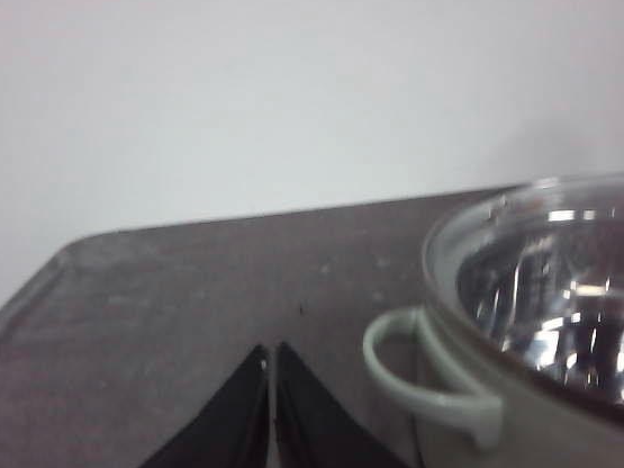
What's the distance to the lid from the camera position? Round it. 32 centimetres.
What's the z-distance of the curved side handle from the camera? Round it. 20 centimetres.
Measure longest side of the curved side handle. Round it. 8 centimetres.
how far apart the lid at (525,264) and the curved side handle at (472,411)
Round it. 15 centimetres.
